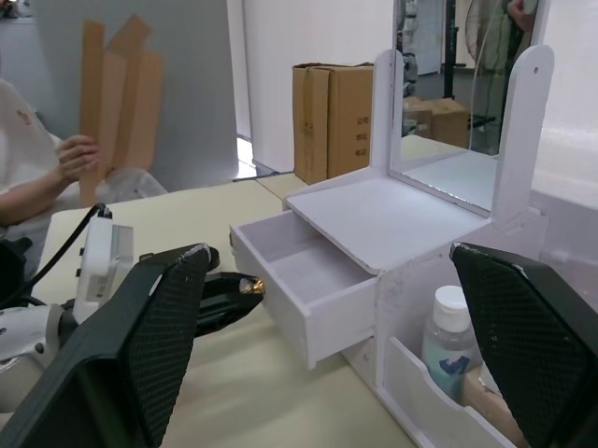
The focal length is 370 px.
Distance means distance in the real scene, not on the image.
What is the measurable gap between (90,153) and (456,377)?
876mm

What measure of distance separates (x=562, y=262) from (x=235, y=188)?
1.938ft

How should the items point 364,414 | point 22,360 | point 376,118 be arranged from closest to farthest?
point 22,360
point 364,414
point 376,118

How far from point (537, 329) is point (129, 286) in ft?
0.253

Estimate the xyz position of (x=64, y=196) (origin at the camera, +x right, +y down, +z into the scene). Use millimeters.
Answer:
(-578, -55, 882)

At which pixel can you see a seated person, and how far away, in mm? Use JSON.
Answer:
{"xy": [37, 159], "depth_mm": 961}

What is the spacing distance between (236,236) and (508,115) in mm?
231

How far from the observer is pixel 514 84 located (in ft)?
0.788

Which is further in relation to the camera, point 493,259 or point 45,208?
point 45,208

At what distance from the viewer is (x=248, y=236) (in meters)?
0.344

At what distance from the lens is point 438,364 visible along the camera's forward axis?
236 mm

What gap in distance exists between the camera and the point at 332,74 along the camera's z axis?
607 millimetres

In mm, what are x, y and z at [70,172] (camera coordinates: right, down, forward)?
(-532, -108, 836)

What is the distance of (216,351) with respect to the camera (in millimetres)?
335

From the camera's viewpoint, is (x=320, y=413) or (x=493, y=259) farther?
(x=320, y=413)

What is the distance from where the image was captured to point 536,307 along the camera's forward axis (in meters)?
0.068

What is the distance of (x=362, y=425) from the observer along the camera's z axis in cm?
26.6

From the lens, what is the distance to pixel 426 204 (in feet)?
1.082
